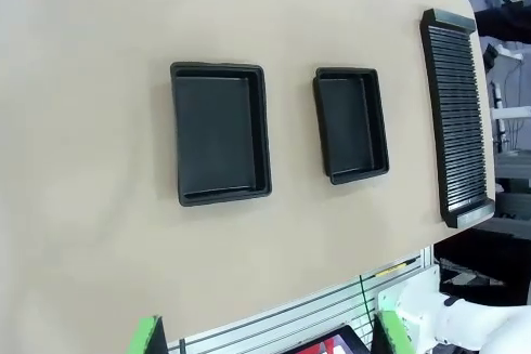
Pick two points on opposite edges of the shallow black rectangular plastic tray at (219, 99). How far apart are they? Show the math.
Actual size ≈ 18.9 cm
Opposite edges: (217, 64), (225, 200)
Size in the image = √((225 - 217)² + (200 - 64)²) = 136 px
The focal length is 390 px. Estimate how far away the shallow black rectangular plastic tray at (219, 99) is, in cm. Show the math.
Distance = focal length · actual size / size in the image = 390 · 18.9 / 136 = 54.2 cm
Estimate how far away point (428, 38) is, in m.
0.739
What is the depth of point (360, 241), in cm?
70.1
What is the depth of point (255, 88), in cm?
55.2
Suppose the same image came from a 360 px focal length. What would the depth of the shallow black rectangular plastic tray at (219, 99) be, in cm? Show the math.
Distance = focal length · actual size / size in the image = 360 · 18.9 / 136 = 50.0 cm
